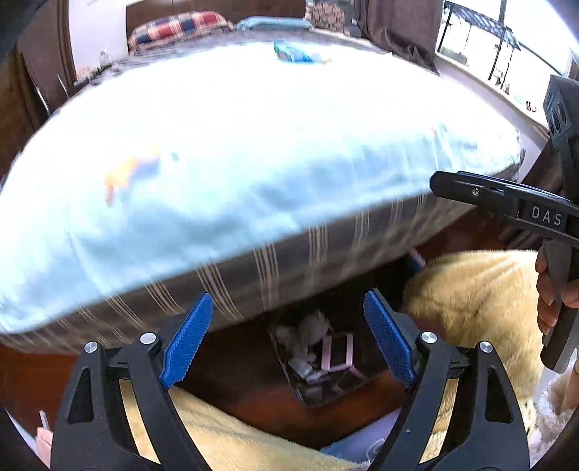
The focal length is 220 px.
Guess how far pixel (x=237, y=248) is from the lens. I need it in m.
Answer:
Roughly 0.132 m from the viewpoint.
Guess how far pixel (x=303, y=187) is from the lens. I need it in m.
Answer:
Roughly 0.139 m from the viewpoint.
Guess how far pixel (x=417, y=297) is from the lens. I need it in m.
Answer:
Roughly 0.420 m from the viewpoint.
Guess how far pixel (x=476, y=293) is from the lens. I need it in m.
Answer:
Roughly 0.280 m from the viewpoint.
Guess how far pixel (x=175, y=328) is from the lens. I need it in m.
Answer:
Roughly 0.077 m from the viewpoint.
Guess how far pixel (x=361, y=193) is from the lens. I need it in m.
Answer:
Roughly 0.156 m from the viewpoint.
